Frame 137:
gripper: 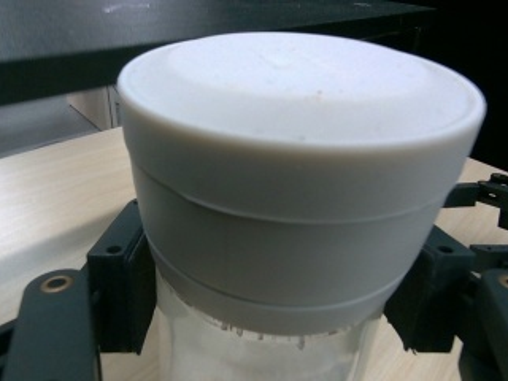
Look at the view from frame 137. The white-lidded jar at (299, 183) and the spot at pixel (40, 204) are 41.2 centimetres apart.
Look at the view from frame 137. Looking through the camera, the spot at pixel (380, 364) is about 27.1 centimetres away.
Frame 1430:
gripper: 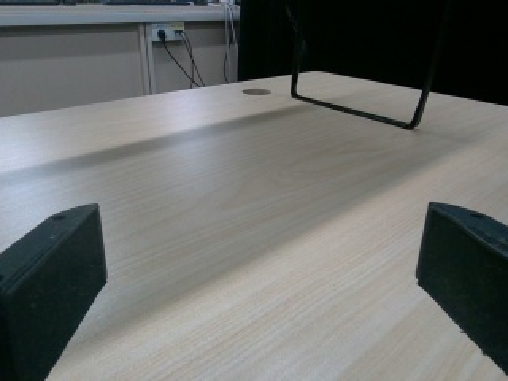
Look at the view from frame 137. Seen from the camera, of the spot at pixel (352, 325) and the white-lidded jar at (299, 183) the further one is the spot at pixel (352, 325).
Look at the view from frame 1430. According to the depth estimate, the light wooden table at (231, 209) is 25.2 centimetres from the camera.
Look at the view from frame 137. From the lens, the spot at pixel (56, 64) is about 11.9 centimetres away.
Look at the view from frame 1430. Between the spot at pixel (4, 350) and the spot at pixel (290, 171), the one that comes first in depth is the spot at pixel (4, 350).
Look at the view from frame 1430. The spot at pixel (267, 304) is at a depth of 17.4 centimetres.
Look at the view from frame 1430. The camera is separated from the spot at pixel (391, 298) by 18.3 centimetres.
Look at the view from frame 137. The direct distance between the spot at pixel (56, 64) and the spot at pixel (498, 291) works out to 14.3 centimetres.
